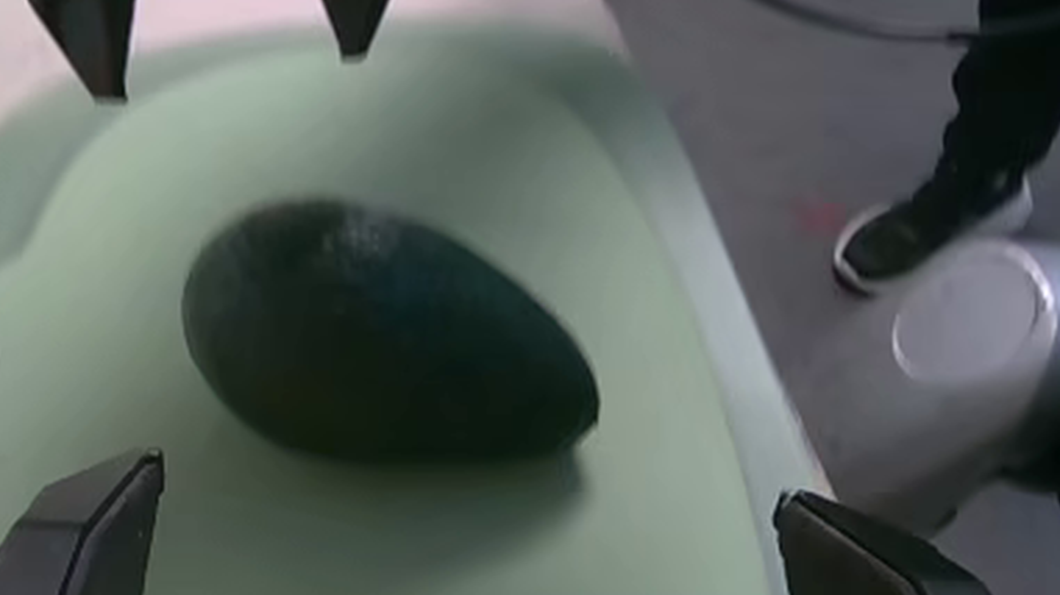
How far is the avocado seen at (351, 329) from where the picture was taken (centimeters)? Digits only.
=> 22.7
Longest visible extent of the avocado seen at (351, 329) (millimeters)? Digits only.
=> 84
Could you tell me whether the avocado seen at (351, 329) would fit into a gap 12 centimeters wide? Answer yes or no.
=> Yes
